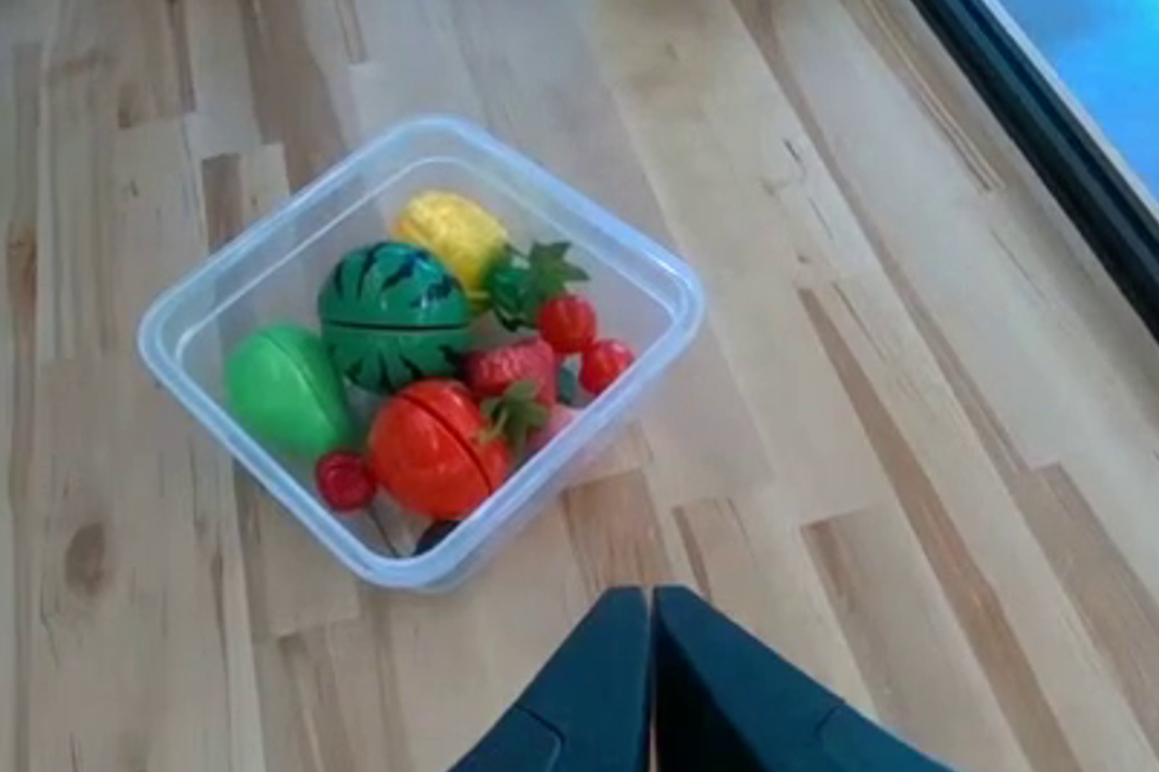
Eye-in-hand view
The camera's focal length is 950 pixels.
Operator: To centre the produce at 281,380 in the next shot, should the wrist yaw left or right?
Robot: left
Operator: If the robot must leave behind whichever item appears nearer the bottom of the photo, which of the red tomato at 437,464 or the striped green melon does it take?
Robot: the striped green melon
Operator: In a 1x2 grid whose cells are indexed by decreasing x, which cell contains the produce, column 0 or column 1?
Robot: column 1
